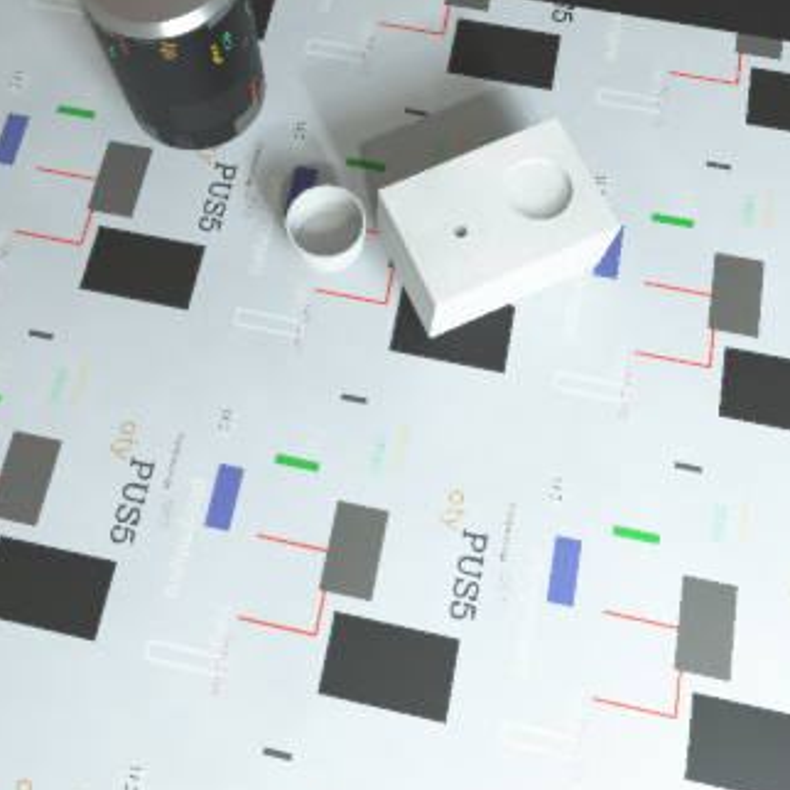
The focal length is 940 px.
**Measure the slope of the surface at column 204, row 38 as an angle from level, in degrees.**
89

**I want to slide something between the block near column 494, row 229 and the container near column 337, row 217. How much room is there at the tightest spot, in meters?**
0.006

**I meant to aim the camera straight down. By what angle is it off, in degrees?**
13

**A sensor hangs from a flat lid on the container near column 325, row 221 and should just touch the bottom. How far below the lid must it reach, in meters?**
0.023

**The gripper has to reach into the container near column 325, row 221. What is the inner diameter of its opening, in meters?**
0.037

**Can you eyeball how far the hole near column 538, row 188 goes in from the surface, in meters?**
0.004

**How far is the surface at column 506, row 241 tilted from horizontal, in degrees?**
0

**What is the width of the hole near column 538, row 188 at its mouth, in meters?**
0.031

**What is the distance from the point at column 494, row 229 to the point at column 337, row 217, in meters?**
0.091

